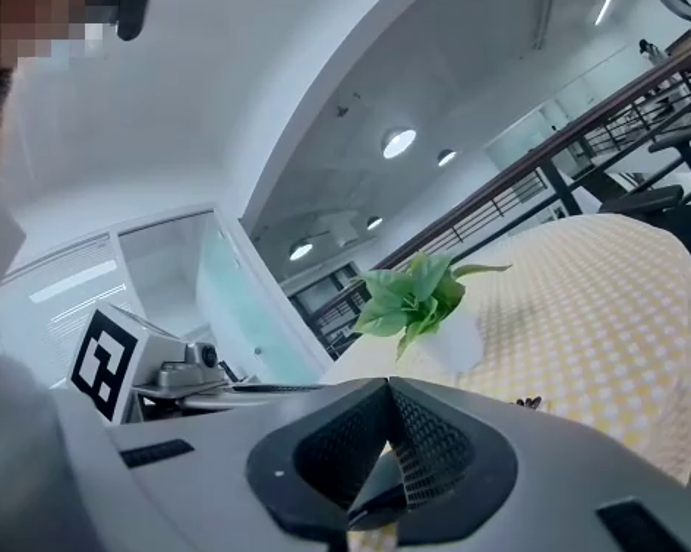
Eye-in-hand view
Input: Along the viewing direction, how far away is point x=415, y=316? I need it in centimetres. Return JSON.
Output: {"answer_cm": 29.8}
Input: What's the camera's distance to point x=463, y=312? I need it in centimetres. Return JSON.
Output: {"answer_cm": 27.9}
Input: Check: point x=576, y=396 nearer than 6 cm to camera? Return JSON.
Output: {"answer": false}
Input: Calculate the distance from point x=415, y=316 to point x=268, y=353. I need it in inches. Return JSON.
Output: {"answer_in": 93.3}
